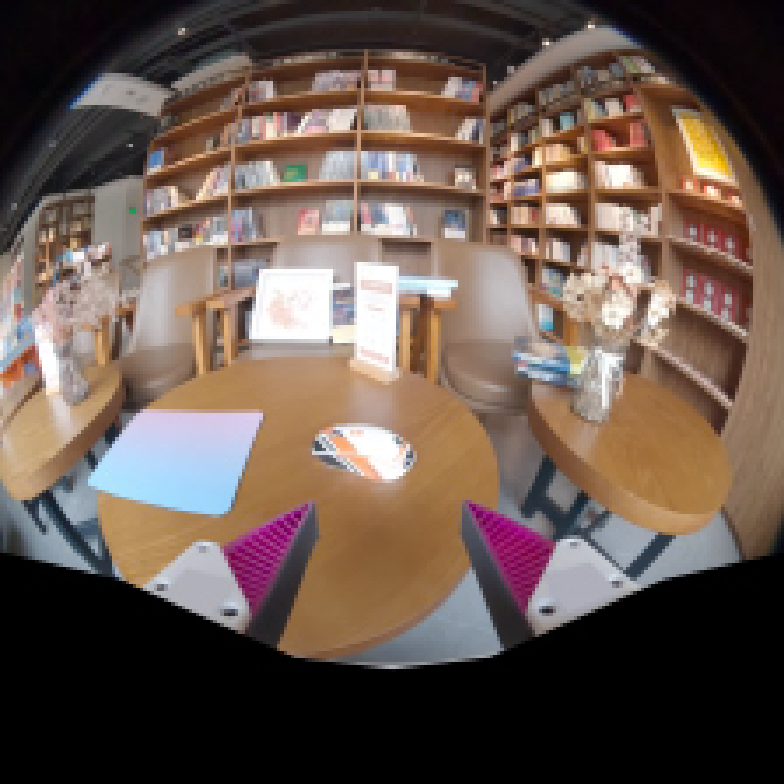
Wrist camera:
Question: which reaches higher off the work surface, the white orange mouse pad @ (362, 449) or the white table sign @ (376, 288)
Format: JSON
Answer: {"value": "white table sign"}

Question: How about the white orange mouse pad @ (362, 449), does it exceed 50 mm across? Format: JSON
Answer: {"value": true}

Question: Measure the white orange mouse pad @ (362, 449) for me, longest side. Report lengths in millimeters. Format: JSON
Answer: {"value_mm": 118}

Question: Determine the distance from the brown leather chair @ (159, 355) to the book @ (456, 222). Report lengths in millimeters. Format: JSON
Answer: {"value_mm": 1934}

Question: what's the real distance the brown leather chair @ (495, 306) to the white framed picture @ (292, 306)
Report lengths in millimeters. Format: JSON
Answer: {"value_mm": 788}

